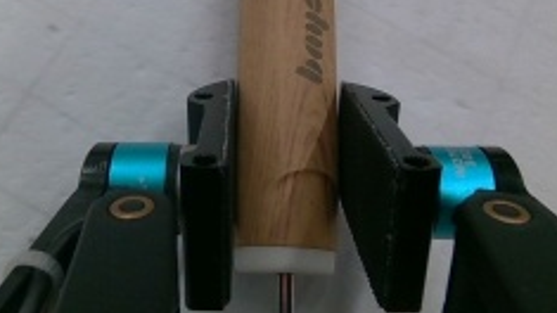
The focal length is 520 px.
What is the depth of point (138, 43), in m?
0.119
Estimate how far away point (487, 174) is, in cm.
7.5
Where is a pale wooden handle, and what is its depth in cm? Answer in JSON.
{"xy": [285, 141], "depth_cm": 8.6}
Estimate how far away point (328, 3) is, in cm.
9.7
